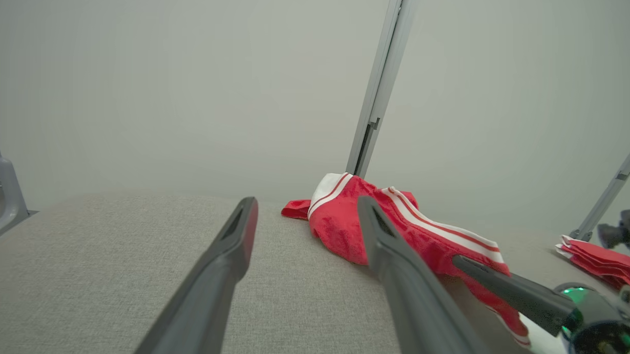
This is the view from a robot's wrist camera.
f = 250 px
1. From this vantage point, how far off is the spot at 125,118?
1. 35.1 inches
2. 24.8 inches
2
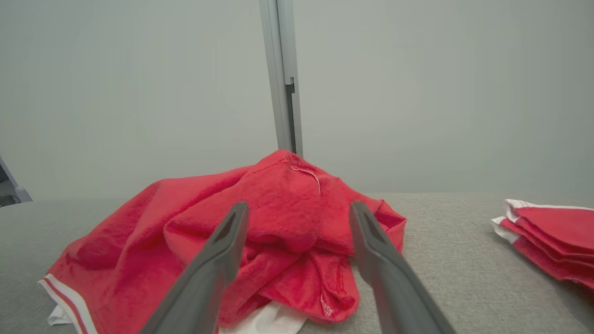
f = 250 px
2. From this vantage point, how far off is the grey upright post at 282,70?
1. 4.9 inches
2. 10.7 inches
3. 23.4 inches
3
